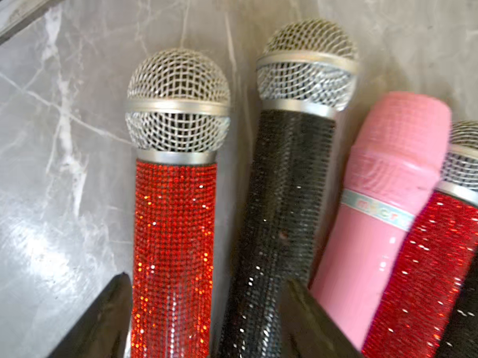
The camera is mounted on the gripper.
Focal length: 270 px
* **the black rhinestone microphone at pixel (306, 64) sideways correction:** 48 mm to the right
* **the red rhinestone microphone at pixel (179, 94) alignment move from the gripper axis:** 9 mm to the left, 56 mm up
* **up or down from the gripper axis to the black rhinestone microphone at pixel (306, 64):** up
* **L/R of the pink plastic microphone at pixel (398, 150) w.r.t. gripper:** right
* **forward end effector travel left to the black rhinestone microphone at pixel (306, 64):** 62 mm
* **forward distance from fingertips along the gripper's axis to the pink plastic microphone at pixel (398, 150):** 64 mm
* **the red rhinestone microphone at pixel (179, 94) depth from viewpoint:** 106 mm
